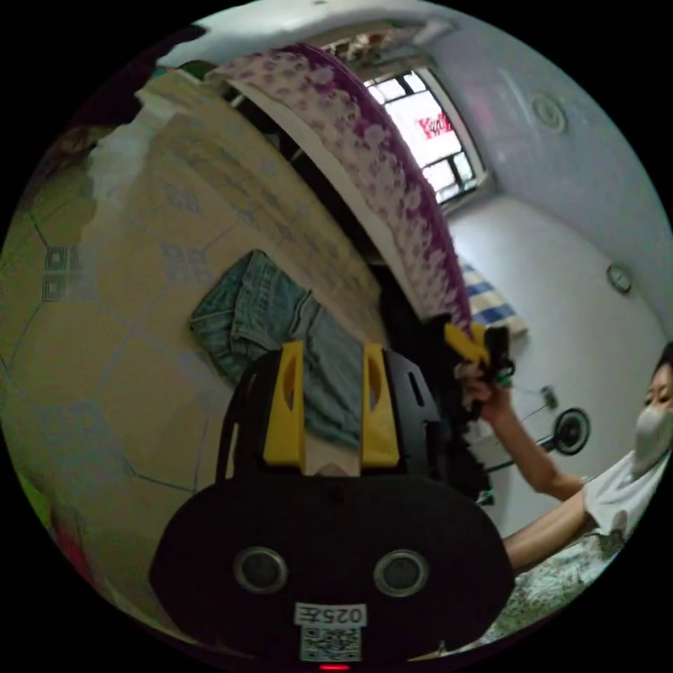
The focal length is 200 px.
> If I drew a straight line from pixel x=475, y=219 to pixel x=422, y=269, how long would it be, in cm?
about 287.4 cm
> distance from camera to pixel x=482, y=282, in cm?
about 187.4 cm
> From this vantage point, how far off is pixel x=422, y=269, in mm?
about 1006 mm
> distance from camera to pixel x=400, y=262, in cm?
about 96.6 cm
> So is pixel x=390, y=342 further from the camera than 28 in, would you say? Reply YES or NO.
YES
